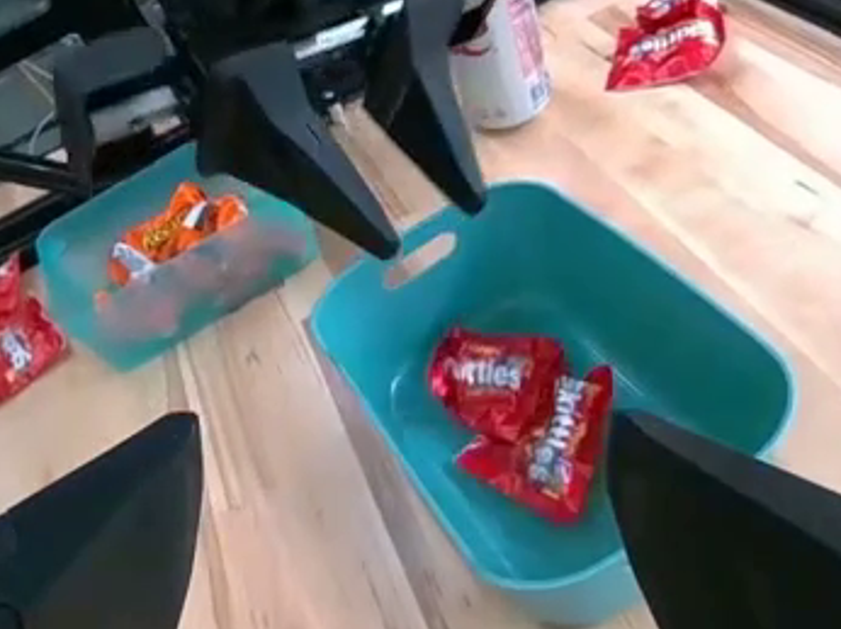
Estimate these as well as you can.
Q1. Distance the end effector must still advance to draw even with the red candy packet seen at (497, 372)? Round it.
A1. ~11in

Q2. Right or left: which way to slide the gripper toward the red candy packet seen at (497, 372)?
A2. right

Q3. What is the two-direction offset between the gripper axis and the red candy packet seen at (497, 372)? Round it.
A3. 3in to the right, 5in down

